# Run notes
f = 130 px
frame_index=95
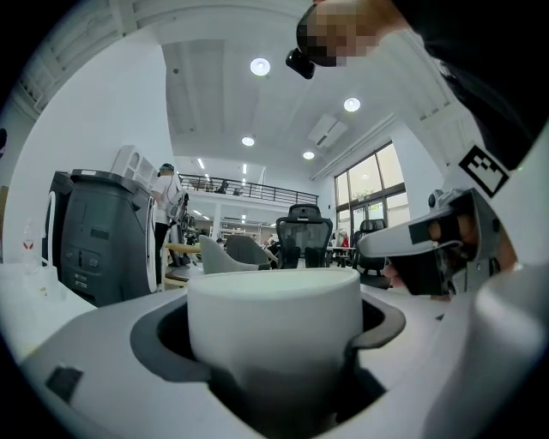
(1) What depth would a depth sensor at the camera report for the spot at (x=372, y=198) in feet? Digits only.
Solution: 12.5
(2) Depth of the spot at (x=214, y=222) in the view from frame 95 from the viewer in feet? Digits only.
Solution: 16.0
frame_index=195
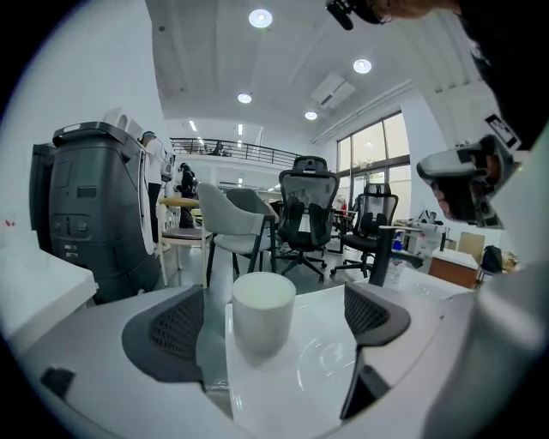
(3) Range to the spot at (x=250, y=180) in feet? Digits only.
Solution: 19.4
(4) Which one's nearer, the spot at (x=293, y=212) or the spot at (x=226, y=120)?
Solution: spot at (x=293, y=212)
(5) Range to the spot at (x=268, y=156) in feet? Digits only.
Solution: 17.4
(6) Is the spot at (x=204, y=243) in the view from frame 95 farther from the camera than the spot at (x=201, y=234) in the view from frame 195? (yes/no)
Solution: No.
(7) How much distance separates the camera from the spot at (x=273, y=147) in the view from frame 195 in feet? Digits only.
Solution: 17.6
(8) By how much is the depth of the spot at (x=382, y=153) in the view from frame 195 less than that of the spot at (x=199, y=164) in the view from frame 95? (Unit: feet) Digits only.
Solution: 8.9
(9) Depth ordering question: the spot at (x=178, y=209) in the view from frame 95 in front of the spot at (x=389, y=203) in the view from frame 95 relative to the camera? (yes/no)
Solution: Yes.
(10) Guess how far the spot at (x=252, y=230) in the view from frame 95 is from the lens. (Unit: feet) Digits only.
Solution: 20.4
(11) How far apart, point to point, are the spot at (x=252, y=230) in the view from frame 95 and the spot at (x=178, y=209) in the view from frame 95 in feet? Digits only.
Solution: 16.3
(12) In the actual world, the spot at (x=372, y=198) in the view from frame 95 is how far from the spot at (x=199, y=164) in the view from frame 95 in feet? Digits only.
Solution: 26.2
